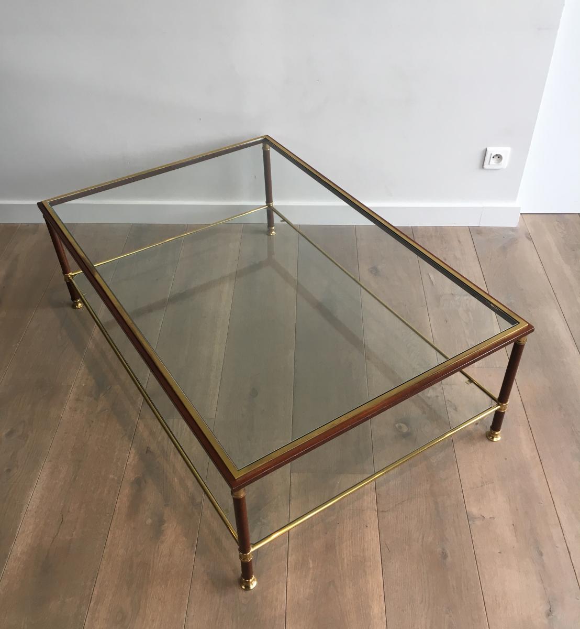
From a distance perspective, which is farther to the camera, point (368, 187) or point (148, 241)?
point (368, 187)

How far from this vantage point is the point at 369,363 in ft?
4.78

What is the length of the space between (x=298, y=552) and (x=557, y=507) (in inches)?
25.4

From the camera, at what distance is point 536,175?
2355 millimetres

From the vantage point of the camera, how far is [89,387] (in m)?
1.85

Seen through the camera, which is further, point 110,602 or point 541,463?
point 541,463

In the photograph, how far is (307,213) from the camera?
1836 mm

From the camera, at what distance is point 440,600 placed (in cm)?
137

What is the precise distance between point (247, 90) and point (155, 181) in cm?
45

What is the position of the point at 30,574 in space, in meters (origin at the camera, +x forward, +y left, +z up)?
(1.43, 0.59, -0.59)

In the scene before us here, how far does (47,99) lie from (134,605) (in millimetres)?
1656

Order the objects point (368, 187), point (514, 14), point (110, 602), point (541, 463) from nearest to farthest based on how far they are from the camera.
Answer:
point (110, 602), point (541, 463), point (514, 14), point (368, 187)

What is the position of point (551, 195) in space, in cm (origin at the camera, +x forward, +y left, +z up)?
(242, -101, 46)

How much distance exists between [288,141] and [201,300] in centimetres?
84

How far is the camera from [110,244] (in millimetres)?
1758

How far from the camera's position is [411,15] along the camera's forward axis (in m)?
1.93

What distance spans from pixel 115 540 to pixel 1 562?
0.26 m

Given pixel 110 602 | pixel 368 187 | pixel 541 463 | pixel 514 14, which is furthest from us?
pixel 368 187

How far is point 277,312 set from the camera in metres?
1.62

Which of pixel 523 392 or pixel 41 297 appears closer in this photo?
pixel 523 392

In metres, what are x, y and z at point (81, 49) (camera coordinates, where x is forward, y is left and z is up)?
(2.03, 0.68, 0.86)

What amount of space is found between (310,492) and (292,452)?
1.24 feet

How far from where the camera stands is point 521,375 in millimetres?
1856
